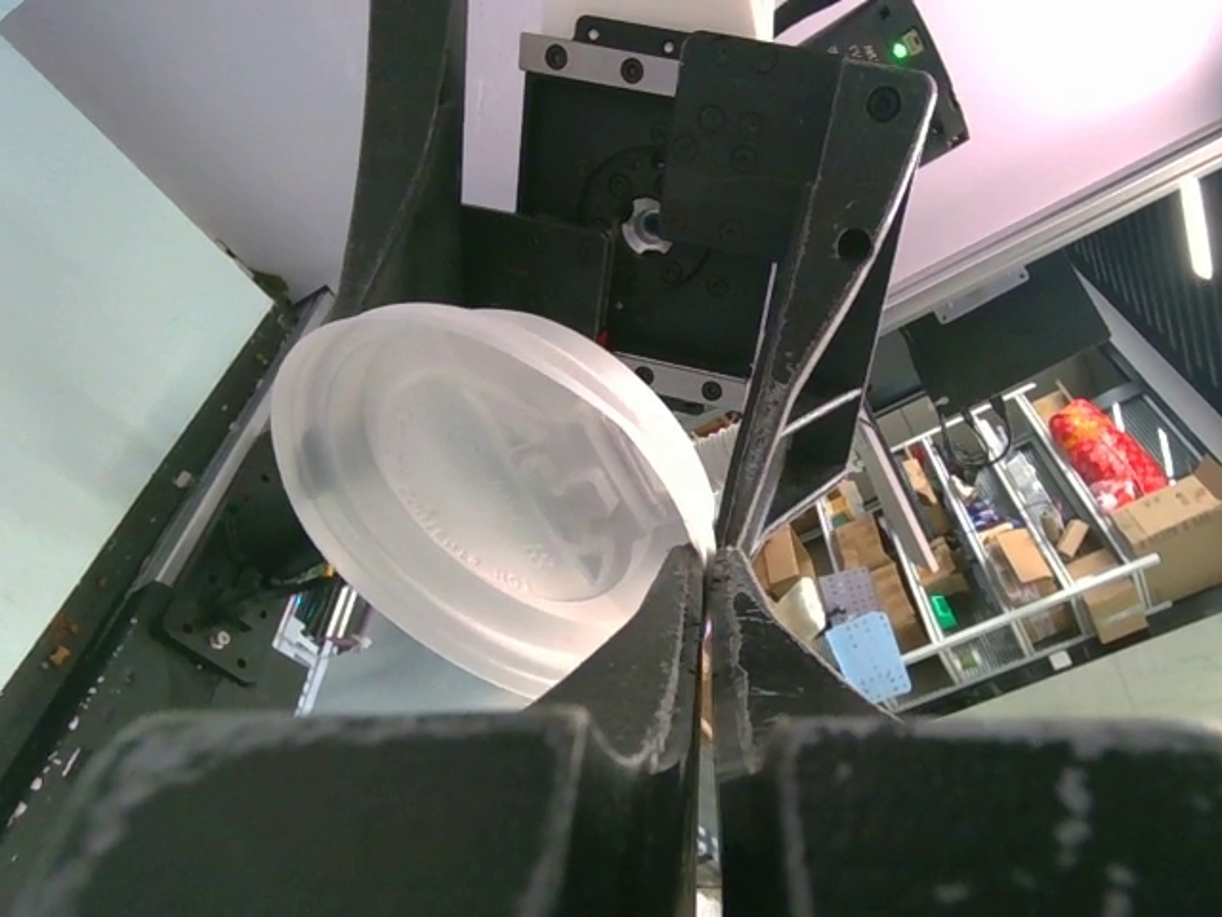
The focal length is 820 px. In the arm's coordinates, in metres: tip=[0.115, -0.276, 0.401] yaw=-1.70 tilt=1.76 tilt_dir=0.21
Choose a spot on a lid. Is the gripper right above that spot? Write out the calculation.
Lid: pixel (495, 491)
Where the gripper would land: (553, 633)
Gap right in the picture ≈ -0.028 m
Gap up in the picture ≈ 0.006 m
Picture right, in the arm's axes = (cos(yaw), sin(yaw)) = (cos(-1.70), sin(-1.70)) = (-0.129, -0.992)
Picture up, in the arm's axes = (-sin(yaw), cos(yaw)) = (0.992, -0.129)
Move = gap right × picture right + gap up × picture up = -0.028 × (-0.129, -0.992) + 0.006 × (0.992, -0.129) = (0.010, 0.027) m
New position = tip + move = (0.115, -0.276) + (0.010, 0.027) = (0.125, -0.249) m
Length of the move = √(0.010² + 0.027²) = 0.029 m
Lined up (within 0.02 m)? 0.029 ≥ 0.02, so no
